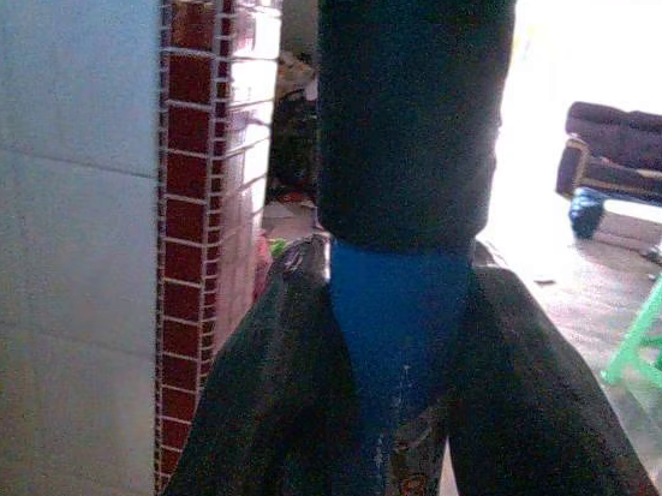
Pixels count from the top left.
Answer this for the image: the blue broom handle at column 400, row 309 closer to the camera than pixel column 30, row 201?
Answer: yes
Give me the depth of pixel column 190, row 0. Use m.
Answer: 0.407 metres
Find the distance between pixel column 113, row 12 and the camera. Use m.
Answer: 0.433 metres
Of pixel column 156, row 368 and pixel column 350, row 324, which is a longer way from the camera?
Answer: pixel column 156, row 368
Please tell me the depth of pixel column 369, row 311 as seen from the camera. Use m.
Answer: 0.068 metres
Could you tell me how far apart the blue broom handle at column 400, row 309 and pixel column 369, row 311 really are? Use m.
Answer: 0.004 metres
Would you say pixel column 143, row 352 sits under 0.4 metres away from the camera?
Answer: no
